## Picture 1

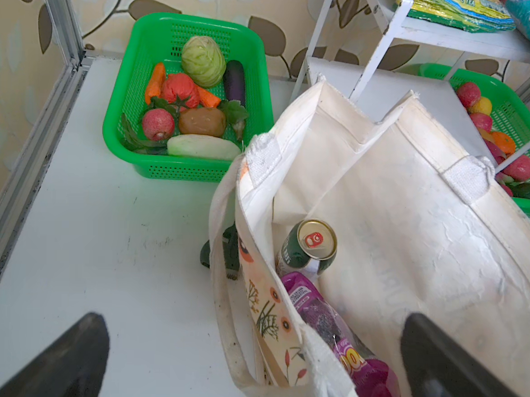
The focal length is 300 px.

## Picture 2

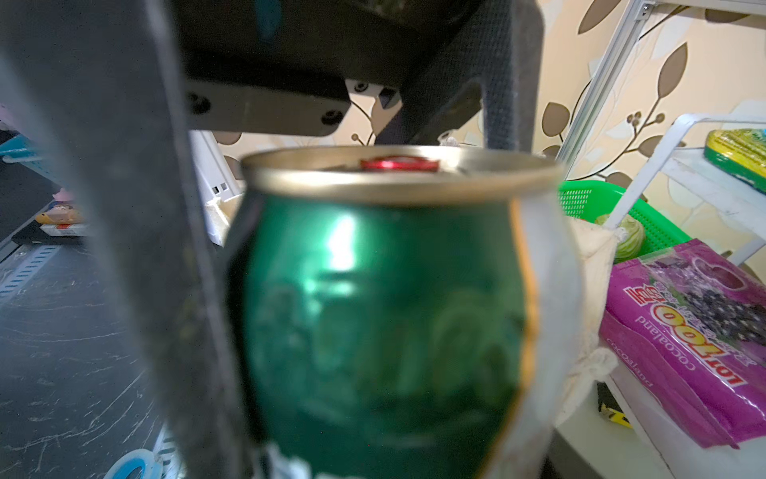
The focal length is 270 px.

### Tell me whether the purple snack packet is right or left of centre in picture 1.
Right

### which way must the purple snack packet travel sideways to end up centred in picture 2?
Left

